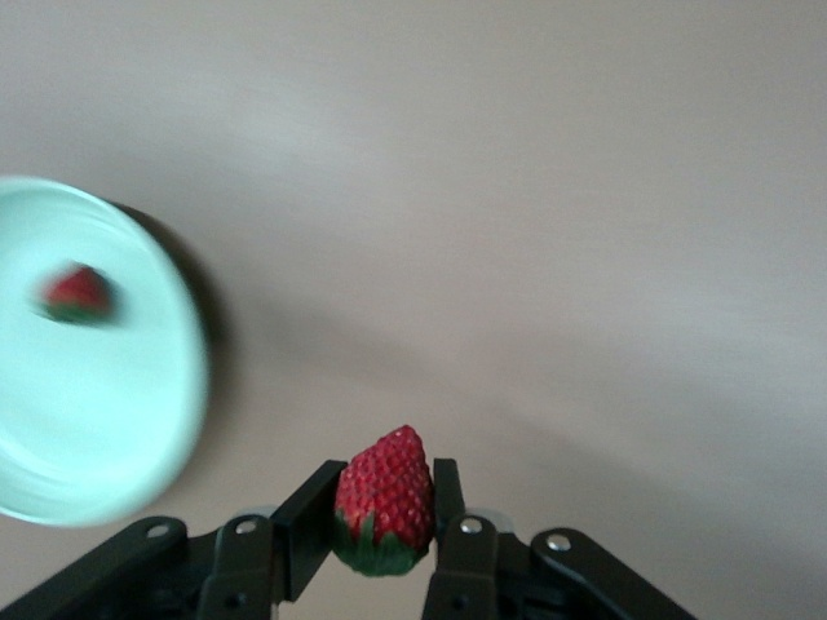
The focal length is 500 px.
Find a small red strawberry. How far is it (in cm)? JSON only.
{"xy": [79, 297], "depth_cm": 27.6}
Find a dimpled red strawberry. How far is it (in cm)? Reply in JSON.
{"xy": [385, 487], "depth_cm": 13.2}
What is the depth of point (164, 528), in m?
0.11
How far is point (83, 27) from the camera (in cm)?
28.2
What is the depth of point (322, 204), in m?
0.27
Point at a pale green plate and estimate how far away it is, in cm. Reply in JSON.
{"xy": [105, 401], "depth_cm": 29.8}
